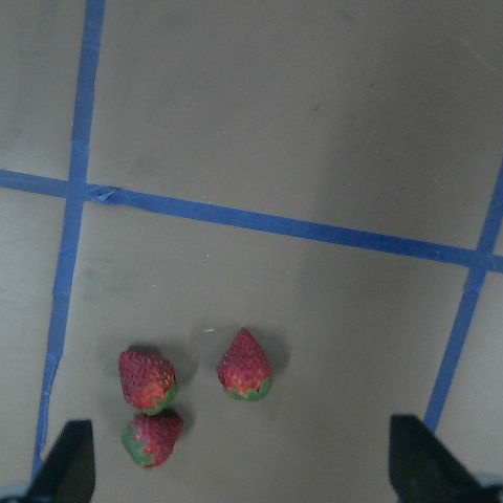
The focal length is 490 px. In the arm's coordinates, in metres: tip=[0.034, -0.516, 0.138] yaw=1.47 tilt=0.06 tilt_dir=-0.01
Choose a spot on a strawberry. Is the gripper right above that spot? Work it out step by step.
Strawberry: at (243, 369)
Spot straight below the gripper: (222, 313)
Offset right in the picture ≈ 0.011 m
Offset up in the picture ≈ -0.025 m
Picture right, in the arm's axes = (cos(yaw), sin(yaw)) = (cos(1.47), sin(1.47)) = (0.101, 0.995)
Picture up, in the arm's axes = (-sin(yaw), cos(yaw)) = (-0.995, 0.101)
Move = offset right × picture right + offset up × picture up = 0.011 × (0.101, 0.995) + (-0.025) × (-0.995, 0.101) = (0.026, 0.008) m
New position = tip + move = (0.034, -0.516) + (0.026, 0.008) = (0.060, -0.508) m
Distance to move = √(0.026² + 0.008²) = 0.027 m
Lined up (within 0.02 m)? 0.027 ≥ 0.02, so no
